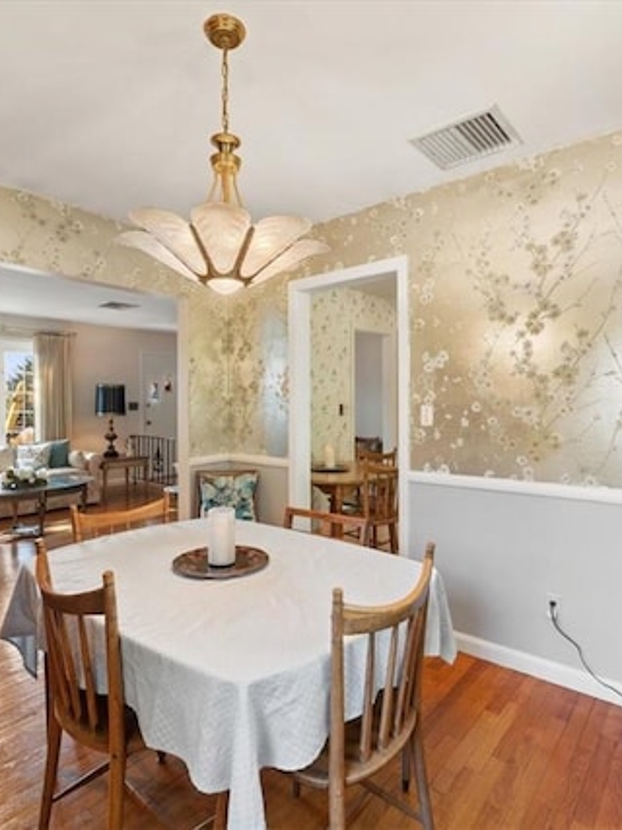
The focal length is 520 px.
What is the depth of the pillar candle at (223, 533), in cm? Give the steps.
Opposite edges: (222, 506), (222, 567)
Physical size ≈ 20.8 cm
Apparent size = 567 - 506 = 61 px
Distance = focal length * physical size / apparent size = 520 * 20.8 / 61 = 177.3 cm
